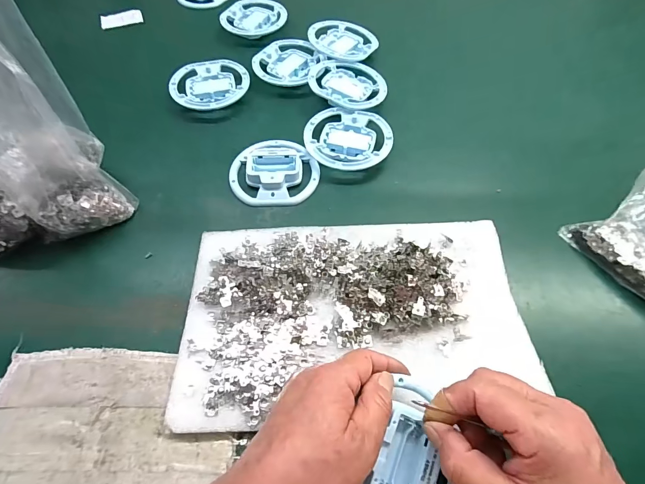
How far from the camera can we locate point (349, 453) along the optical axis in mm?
198

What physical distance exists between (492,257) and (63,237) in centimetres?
44.6

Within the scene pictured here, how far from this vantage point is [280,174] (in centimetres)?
40.5

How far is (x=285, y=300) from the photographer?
326 mm

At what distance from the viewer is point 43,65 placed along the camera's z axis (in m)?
0.323

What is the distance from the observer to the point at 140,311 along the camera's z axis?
34.0 centimetres

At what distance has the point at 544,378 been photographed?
0.981ft

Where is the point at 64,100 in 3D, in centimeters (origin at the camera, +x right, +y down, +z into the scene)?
(-25.2, -13.8, 34.6)

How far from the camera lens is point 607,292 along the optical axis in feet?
1.165

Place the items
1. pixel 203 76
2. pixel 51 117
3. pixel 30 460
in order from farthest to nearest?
pixel 203 76, pixel 51 117, pixel 30 460

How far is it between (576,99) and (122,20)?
29.34 inches

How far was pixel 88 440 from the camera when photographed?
0.277 m

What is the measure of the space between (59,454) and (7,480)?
0.037 m

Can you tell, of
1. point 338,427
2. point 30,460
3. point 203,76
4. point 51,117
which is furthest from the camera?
point 203,76

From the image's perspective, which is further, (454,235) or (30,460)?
(454,235)

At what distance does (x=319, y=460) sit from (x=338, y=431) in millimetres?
18

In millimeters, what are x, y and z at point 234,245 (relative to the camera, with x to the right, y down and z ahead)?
(-89, 4, 357)

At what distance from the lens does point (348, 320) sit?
31.1 centimetres

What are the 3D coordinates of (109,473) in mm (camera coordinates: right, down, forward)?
(-160, 174, 266)

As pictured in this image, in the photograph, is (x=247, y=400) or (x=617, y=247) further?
(x=617, y=247)

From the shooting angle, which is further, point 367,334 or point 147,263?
point 147,263

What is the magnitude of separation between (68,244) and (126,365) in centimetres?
17.1

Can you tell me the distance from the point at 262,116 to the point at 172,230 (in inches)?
7.93
